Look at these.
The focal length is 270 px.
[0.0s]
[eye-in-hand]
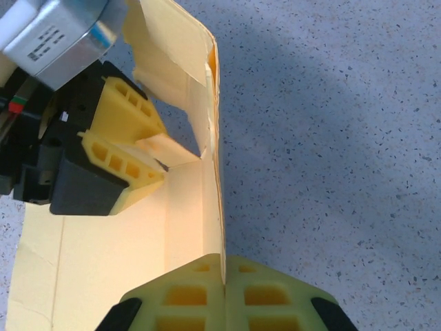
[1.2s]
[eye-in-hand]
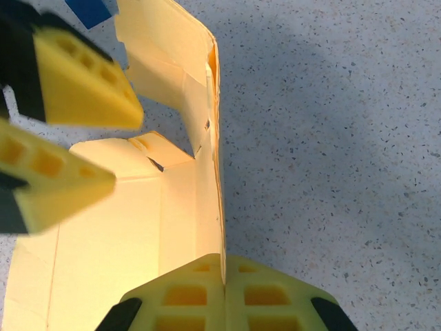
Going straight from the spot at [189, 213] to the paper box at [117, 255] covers 67 mm.
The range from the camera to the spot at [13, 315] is 227 mm.
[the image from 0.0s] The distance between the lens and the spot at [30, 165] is 141 mm.
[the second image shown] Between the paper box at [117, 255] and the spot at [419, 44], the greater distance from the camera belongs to the spot at [419, 44].
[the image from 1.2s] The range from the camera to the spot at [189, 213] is 224 mm.
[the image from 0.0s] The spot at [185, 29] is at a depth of 102 mm.
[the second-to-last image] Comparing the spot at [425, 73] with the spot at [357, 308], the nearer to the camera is the spot at [357, 308].
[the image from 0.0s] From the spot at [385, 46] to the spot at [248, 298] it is 293 mm.
